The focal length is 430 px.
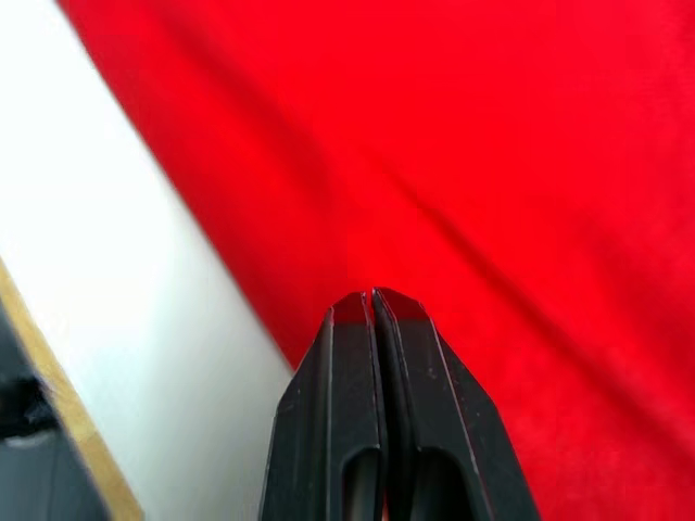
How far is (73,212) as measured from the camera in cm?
13.5

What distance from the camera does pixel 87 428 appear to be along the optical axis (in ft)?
0.348

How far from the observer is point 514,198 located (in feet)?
0.430

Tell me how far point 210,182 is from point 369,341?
3.38 inches

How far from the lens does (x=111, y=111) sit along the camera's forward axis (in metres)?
0.151

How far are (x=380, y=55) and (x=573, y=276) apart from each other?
0.096m

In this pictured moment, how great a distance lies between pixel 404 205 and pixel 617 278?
6.3cm

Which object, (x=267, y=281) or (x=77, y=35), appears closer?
(x=267, y=281)

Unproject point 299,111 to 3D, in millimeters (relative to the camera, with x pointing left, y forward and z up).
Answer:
(17, 139, 48)

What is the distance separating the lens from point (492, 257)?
0.124 metres

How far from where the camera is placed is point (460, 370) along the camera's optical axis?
0.067 m

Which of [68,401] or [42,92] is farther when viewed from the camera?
[42,92]

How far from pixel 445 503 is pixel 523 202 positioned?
9.8cm

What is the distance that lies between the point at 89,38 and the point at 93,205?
0.250 ft

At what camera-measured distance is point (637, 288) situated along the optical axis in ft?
0.390

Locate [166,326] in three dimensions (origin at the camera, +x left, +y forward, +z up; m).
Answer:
(0.052, 0.121, -0.019)

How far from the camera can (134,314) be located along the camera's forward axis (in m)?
0.123

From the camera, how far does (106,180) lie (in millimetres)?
140

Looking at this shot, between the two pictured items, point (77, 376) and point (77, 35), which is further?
point (77, 35)

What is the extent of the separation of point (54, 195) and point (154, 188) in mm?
33

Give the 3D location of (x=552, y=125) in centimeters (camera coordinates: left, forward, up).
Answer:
(-6.7, 14.1, 4.4)
